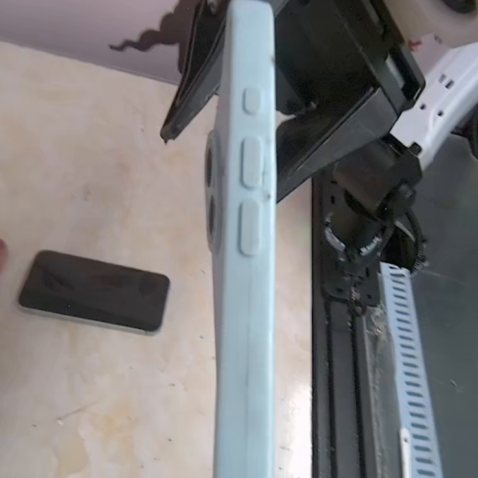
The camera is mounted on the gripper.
Sanity check: how long is the bare phone at (x=81, y=288) really (meters)? No need to be exact.
0.15
Would the bare phone at (x=81, y=288) make it through a 0.1m-wide passage?
Yes.
